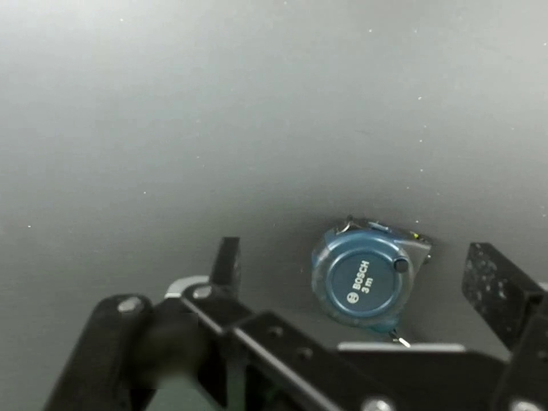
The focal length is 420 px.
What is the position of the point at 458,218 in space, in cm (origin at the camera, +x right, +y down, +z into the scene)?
(11.2, 0.8, 25.3)

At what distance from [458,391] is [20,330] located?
1.089ft

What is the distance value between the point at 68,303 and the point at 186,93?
0.18m

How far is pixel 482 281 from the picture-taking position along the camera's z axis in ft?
0.48

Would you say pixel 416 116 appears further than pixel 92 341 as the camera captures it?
Yes

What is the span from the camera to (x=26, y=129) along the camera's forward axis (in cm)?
27.9

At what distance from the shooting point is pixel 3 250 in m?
0.30

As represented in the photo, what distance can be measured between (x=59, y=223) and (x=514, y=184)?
0.29 m

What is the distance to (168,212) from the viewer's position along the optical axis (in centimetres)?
27.8

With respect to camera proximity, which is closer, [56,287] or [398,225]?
[398,225]

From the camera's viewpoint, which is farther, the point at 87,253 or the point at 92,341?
the point at 87,253

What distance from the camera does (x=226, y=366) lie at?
98mm

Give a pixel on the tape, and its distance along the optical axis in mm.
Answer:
[363, 280], 234 mm

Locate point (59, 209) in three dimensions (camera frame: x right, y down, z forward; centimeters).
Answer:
(-14.8, 0.3, 28.9)

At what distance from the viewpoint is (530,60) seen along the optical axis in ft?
0.75

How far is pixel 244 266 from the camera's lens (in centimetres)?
28.0

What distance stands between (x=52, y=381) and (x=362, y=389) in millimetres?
330

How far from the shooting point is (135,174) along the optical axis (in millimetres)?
275
